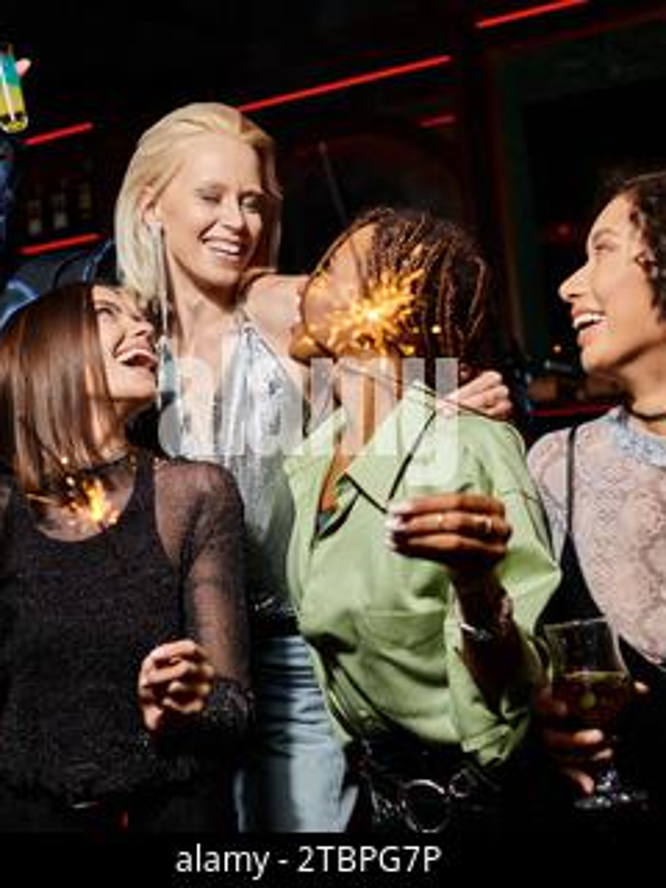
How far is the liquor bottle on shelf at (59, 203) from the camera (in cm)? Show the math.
Edges: (60, 182), (62, 230)
Actual size ~ 19.1 cm
Size in pixels = sqrt((62 - 60)**2 + (230 - 182)**2) = 48 px
Focal length ~ 1210 px
Distance from the camera = focal length * actual size / size in pixels = 1210 * 19.1 / 48 = 481.5 cm
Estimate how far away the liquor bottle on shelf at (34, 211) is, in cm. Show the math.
Edges: (33, 188), (34, 236)
Actual size ~ 19.3 cm
Size in pixels = sqrt((34 - 33)**2 + (236 - 188)**2) = 48 px
Distance from the camera = focal length * actual size / size in pixels = 1210 * 19.3 / 48 = 486.5 cm
